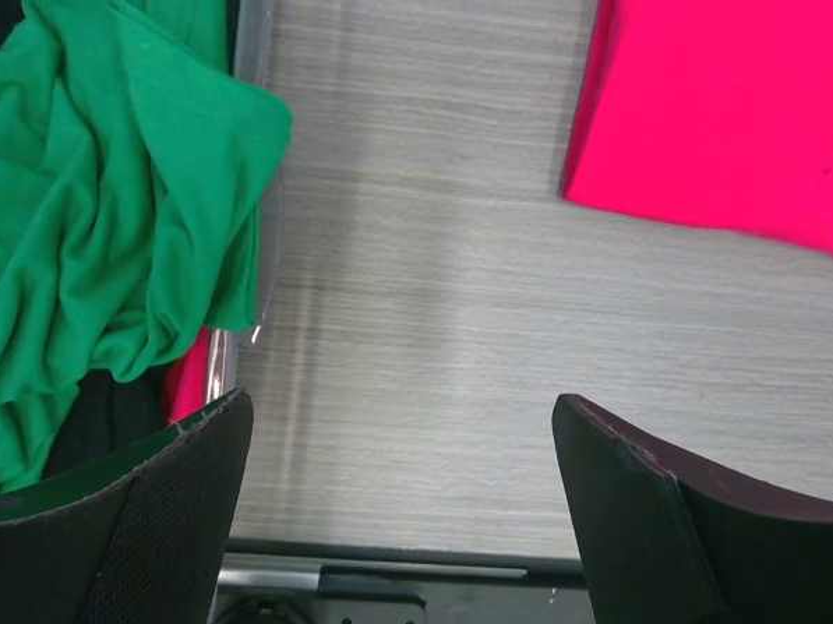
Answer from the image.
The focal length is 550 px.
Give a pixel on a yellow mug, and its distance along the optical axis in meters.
Not in the image.
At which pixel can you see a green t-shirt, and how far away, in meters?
x=98, y=210, 0.23 m
